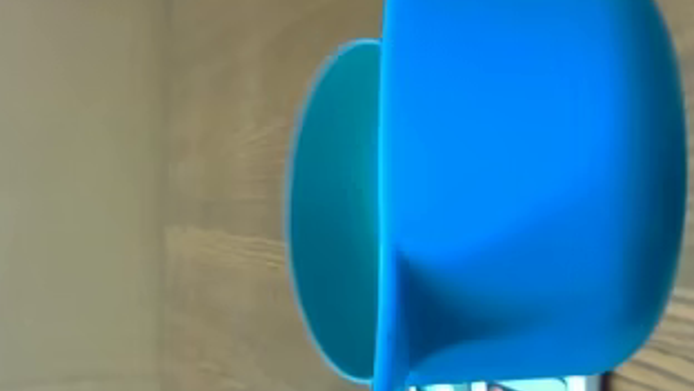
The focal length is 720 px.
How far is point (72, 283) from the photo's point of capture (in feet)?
3.577

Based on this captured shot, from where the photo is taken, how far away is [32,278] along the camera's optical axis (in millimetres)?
1067

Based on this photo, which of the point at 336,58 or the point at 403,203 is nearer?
the point at 403,203

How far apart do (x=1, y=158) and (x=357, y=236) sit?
0.778m

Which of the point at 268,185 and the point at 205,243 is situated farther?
the point at 205,243

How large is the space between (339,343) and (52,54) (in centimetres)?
83.0

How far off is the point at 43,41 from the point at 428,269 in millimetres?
1072

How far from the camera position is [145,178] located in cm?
112.3

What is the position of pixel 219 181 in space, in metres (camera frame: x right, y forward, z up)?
(-0.152, 0.886, 0.017)

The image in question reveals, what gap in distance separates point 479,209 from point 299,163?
13.34 inches

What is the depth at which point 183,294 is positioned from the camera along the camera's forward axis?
39.92 inches

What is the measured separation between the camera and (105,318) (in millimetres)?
1112

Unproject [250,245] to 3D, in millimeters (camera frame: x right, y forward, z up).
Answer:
(-102, 784, -54)

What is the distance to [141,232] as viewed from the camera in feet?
3.691

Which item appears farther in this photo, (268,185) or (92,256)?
(92,256)

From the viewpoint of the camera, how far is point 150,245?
3.710 ft

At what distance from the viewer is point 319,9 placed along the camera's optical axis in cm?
64.7

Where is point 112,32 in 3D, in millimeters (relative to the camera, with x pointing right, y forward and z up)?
(-340, 1083, 238)

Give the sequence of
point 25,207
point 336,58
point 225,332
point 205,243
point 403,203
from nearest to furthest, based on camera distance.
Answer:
point 403,203, point 336,58, point 225,332, point 205,243, point 25,207

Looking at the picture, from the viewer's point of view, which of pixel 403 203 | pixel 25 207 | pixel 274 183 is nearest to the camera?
pixel 403 203

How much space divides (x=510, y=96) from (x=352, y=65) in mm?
295

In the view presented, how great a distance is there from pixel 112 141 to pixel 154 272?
0.209 m

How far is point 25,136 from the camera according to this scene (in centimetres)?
104.7
